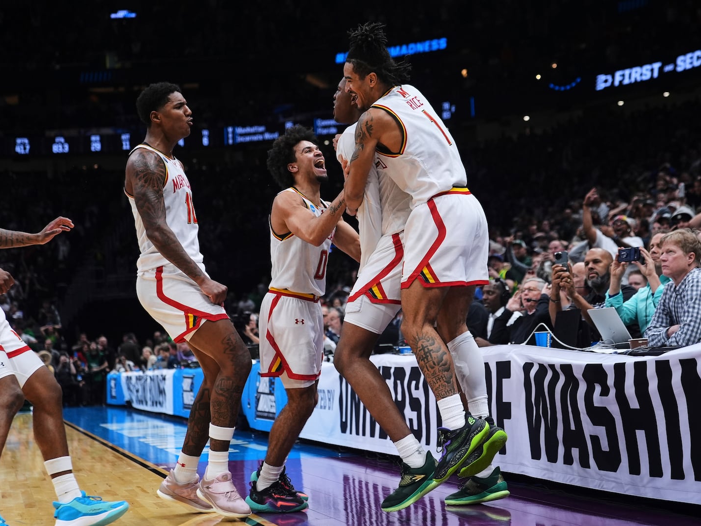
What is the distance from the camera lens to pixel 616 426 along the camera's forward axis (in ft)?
12.9

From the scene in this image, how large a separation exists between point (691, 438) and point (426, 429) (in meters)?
2.24

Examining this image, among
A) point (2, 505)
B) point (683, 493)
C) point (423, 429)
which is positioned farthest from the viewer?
point (423, 429)

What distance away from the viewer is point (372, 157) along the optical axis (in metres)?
3.47

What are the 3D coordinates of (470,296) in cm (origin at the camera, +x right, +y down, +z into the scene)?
(60, 17, 371)

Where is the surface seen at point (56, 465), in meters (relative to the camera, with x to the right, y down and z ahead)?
(-1.43, 0.98, 3.56)

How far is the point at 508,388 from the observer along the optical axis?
4.78 meters

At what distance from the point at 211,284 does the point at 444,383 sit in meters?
1.37

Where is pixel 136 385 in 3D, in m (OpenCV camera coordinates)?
(-4.39, 2.52, 15.06)

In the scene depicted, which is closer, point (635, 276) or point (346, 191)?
point (346, 191)

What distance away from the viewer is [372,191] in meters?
3.72

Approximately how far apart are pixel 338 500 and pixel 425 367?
140 cm

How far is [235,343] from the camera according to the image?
3.96 metres

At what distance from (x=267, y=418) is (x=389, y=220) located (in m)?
5.49

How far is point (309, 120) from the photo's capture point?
27022mm

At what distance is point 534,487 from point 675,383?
1.34 m

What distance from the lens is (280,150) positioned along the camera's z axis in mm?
4482

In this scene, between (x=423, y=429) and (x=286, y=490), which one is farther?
(x=423, y=429)

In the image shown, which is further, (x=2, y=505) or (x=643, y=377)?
(x=2, y=505)

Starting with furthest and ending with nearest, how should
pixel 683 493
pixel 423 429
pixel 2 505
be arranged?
pixel 423 429 → pixel 2 505 → pixel 683 493

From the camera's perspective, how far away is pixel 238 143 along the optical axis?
2836cm

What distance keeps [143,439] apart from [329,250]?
561 centimetres

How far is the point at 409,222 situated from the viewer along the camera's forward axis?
3494mm
